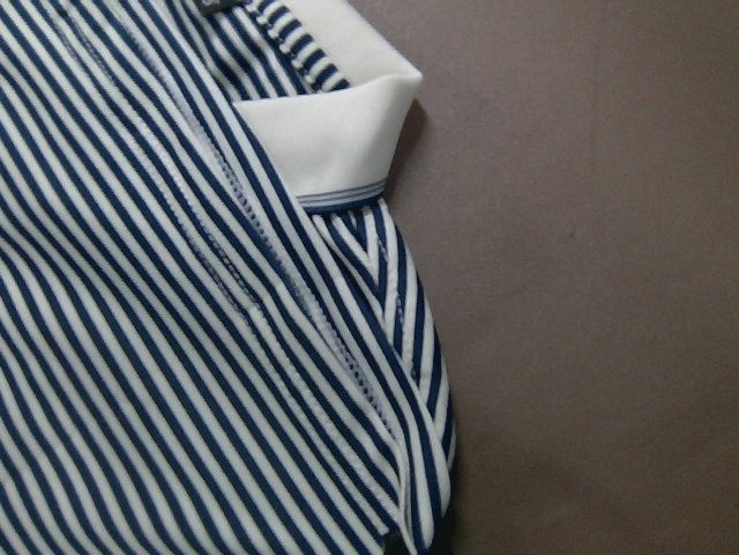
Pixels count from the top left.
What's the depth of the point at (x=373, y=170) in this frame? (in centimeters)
17.0
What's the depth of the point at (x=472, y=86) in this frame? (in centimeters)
18.4
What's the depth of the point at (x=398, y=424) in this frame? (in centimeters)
16.0
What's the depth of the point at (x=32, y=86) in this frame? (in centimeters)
18.7
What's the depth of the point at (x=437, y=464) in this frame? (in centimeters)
15.3
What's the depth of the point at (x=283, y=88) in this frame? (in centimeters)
18.4
